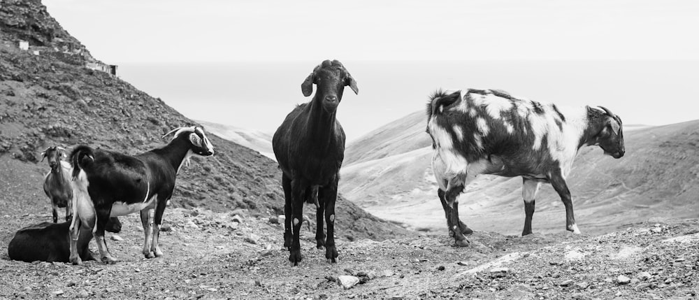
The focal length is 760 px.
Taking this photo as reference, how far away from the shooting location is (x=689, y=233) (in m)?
10.3

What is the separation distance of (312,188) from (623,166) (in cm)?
3631

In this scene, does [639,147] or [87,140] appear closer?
[87,140]

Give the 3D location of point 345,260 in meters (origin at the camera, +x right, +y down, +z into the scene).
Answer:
(-0.06, 1.77, 12.09)

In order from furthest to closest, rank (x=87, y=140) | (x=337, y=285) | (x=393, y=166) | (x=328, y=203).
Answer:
1. (x=393, y=166)
2. (x=87, y=140)
3. (x=328, y=203)
4. (x=337, y=285)

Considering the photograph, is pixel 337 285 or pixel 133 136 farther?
pixel 133 136

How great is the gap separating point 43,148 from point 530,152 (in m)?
14.1

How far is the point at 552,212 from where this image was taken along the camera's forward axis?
141 feet

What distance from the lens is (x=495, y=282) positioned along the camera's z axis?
893 cm

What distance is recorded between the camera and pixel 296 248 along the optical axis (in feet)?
39.0

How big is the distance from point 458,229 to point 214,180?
39.9 feet

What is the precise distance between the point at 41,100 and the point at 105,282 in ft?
46.4

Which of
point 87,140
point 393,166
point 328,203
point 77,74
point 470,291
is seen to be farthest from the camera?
point 393,166

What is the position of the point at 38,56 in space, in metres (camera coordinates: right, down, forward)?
(-10.87, -3.25, 26.47)

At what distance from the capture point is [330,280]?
1057 centimetres

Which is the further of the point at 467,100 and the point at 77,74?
the point at 77,74

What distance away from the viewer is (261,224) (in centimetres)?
1886

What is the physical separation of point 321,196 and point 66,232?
14.5ft

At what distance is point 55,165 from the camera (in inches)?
645

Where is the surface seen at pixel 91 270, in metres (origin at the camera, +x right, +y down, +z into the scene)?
(-4.09, 1.92, 11.98)

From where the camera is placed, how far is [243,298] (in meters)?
10.2

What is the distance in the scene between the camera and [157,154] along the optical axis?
47.1 feet

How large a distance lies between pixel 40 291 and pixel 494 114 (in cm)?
776
